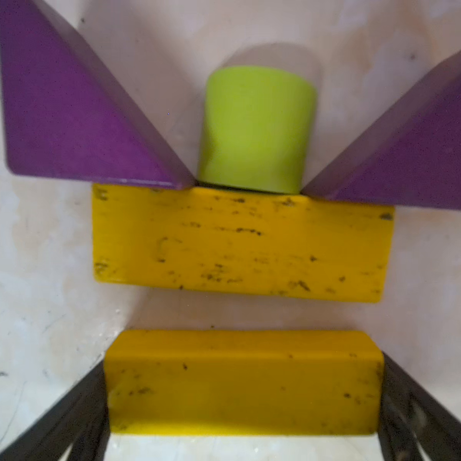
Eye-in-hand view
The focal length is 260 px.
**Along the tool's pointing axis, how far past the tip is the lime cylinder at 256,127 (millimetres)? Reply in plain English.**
It's 12 mm.

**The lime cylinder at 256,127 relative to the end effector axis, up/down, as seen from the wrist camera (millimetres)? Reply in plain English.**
Estimate: 79 mm up.

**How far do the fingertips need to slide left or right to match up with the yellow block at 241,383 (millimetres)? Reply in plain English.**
Just about 2 mm right.

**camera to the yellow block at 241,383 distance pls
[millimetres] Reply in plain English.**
Looks like 82 mm.

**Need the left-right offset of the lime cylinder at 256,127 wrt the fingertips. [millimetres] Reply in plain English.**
5 mm right to line up with the lime cylinder at 256,127.

